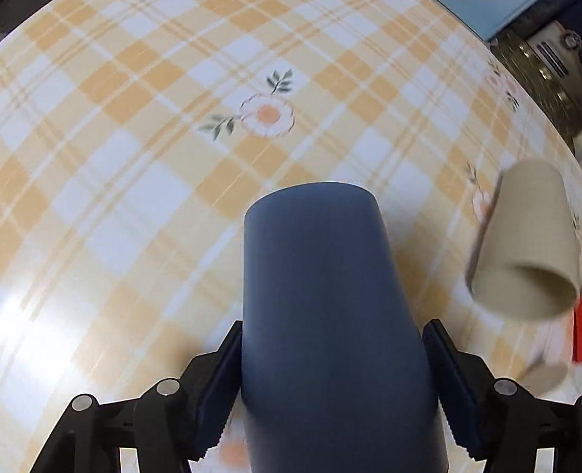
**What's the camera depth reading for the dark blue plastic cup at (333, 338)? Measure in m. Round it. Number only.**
0.08

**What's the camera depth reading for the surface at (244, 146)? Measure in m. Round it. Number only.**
0.17

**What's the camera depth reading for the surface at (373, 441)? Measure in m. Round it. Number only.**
0.07

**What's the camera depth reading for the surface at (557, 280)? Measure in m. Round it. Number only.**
0.15

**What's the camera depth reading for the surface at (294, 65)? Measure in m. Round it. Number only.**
0.19

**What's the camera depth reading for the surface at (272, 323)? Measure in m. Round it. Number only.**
0.09

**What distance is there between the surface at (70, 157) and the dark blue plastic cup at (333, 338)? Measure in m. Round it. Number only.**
0.16

